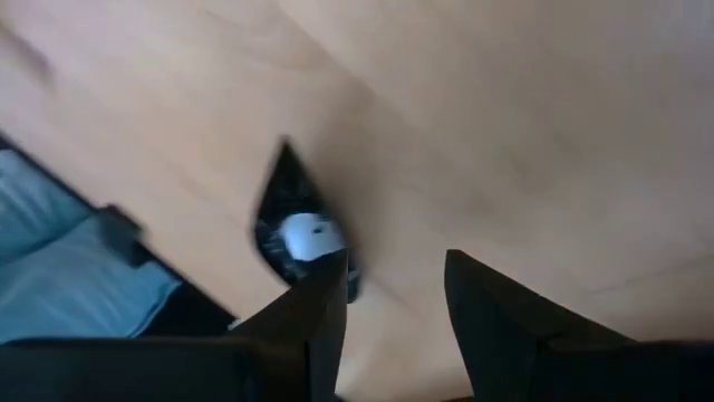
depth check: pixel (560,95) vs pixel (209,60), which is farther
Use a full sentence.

For pixel (560,95) versus pixel (209,60), the deeper object is pixel (209,60).

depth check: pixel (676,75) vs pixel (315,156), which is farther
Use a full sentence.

For pixel (676,75) versus pixel (315,156), the deeper object is pixel (315,156).

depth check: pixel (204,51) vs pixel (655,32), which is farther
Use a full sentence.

For pixel (204,51) versus pixel (655,32), the deeper object is pixel (204,51).

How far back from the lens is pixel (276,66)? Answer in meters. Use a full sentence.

Pixel (276,66) has a depth from the camera of 0.107 metres.

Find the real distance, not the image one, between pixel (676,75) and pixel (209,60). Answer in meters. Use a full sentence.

The segment joining pixel (676,75) and pixel (209,60) has a length of 0.123 metres.

